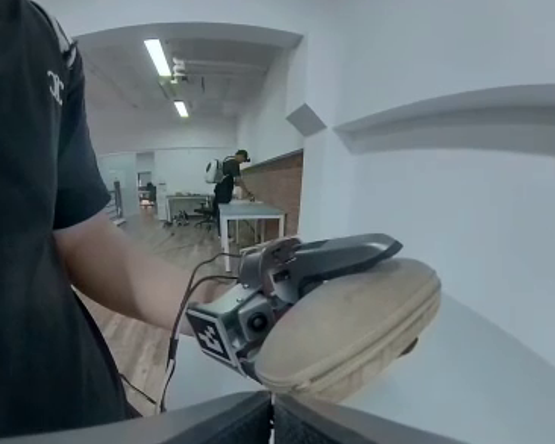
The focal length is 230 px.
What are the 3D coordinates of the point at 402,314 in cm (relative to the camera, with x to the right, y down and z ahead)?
(7.0, 4.8, 11.1)

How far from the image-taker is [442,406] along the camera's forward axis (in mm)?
291

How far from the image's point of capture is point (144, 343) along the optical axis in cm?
141.2

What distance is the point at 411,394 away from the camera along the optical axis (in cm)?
33.1

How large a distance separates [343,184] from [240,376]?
1.397 metres

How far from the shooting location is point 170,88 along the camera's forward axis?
158.82 inches

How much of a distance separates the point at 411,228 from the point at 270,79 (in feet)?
10.102

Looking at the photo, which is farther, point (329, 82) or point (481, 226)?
point (329, 82)

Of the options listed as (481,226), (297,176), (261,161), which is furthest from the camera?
(261,161)

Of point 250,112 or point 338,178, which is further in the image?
point 250,112

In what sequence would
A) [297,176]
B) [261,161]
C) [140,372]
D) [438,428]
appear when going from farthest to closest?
[261,161]
[297,176]
[140,372]
[438,428]

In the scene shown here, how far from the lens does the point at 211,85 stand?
4397 mm

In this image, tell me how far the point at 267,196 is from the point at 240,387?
11.811 ft

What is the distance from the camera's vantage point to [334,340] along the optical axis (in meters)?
0.102

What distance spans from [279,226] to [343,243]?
2.877 metres

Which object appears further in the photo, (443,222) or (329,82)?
(329,82)

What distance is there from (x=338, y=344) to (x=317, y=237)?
1.533 metres

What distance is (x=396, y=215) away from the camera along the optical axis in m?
1.126

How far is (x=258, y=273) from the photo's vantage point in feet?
0.599

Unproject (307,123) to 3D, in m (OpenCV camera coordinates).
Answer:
(0.206, -0.702, 1.636)

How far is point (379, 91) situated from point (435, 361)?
112.6cm

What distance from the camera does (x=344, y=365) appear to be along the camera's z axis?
0.315ft

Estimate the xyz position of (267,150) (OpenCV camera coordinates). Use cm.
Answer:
(-13.7, -102.8, 335.8)
